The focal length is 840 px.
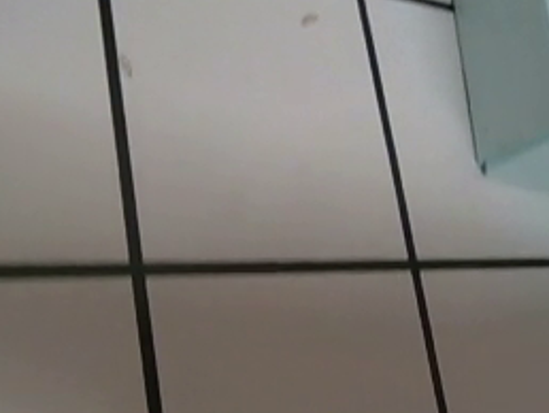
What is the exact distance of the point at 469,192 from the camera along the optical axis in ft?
0.980

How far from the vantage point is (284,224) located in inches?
9.59

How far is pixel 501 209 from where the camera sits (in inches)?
12.08

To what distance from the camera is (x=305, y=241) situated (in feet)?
0.809

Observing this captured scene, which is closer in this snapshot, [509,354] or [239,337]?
[239,337]

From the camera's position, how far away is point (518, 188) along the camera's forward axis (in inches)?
12.47

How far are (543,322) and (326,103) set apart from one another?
0.374 feet

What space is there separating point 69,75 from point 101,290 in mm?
56

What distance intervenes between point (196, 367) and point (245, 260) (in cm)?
3.4

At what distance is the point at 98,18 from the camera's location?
22.6 centimetres

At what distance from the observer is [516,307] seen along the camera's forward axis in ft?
0.968

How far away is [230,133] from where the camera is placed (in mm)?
242

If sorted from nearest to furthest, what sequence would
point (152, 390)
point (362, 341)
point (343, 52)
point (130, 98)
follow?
point (152, 390)
point (130, 98)
point (362, 341)
point (343, 52)

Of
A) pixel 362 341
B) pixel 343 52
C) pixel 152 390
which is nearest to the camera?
pixel 152 390

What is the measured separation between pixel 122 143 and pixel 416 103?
0.390 feet

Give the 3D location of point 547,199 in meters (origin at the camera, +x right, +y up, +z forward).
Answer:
(0.104, 0.003, 0.326)

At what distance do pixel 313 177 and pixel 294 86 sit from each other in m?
0.030

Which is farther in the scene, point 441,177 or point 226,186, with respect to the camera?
point 441,177

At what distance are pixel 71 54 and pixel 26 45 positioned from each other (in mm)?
12

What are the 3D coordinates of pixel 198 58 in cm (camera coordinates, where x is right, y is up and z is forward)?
(-2.2, 4.2, 24.3)

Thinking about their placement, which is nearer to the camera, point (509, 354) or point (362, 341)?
point (362, 341)

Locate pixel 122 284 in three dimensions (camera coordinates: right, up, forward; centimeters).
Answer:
(-3.8, -1.9, 20.7)

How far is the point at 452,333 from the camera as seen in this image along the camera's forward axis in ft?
0.892
